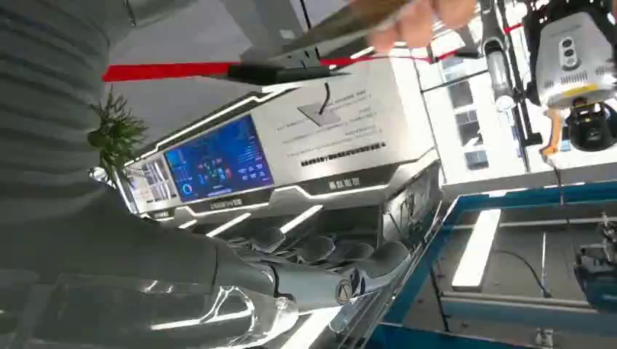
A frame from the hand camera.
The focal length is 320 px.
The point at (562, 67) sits 137 cm from the camera.
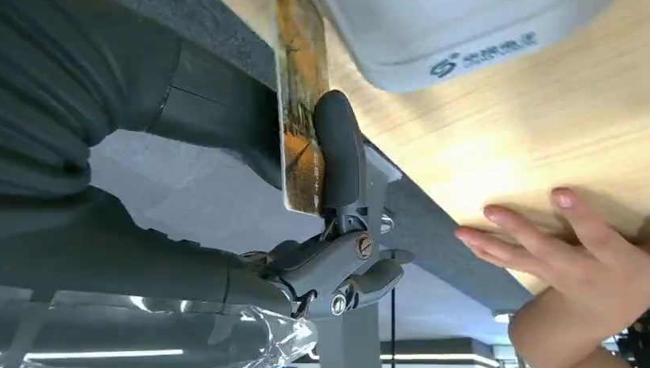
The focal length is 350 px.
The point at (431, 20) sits 12 cm from the camera.
